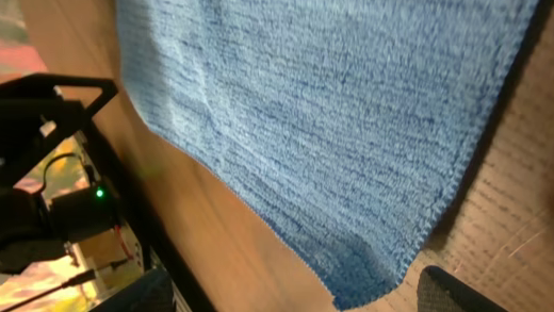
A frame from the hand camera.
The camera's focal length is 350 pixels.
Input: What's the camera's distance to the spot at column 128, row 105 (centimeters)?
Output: 35.8 cm or so.
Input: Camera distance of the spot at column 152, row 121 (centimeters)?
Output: Somewhere near 30.3 cm.
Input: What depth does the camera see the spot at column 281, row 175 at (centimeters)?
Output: Roughly 18.4 cm.
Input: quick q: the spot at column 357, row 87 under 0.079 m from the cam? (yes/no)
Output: No.
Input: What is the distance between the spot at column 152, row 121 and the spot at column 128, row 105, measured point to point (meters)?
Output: 0.073 m or so.
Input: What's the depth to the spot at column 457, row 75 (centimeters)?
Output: About 10.2 cm.
